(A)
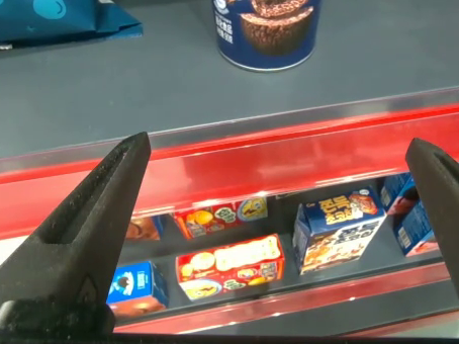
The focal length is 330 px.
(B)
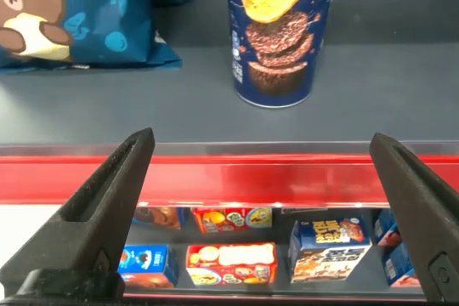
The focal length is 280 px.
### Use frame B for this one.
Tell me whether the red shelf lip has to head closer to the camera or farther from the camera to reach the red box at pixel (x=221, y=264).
farther

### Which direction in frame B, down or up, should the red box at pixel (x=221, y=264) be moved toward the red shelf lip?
up

